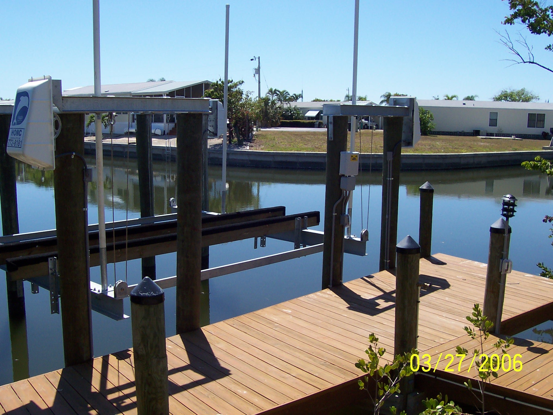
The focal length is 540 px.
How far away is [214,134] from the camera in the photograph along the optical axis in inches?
282

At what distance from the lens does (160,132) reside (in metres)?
32.2

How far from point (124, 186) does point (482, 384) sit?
20.6m

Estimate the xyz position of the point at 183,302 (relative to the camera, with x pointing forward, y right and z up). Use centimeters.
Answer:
(499, -86, -88)

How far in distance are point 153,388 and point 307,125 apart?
139 ft

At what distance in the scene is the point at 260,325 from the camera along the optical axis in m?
5.26

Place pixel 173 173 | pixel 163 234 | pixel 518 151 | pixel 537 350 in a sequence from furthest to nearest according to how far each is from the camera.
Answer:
pixel 518 151 > pixel 173 173 > pixel 163 234 > pixel 537 350

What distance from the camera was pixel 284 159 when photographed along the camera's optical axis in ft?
89.0

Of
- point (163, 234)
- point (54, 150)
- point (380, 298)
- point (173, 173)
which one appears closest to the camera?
point (54, 150)

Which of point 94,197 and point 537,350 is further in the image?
point 94,197

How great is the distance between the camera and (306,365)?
14.5 feet

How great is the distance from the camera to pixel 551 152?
30.9 metres

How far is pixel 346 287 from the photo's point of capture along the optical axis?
6.35m

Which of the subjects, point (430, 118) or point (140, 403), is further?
point (430, 118)

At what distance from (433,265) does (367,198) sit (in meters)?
12.3

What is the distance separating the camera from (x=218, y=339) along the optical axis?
490 centimetres

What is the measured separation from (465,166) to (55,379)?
26.9 m

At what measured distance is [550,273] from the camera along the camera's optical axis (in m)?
8.33

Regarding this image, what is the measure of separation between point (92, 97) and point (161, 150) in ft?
80.9

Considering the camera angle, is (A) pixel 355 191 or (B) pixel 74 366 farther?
(A) pixel 355 191

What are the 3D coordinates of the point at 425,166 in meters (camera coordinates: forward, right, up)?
(27.05, 7.47, 2.04)

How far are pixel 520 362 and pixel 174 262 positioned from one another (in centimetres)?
682

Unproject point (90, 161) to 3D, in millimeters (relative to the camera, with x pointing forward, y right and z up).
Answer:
(29484, -10150, 2532)
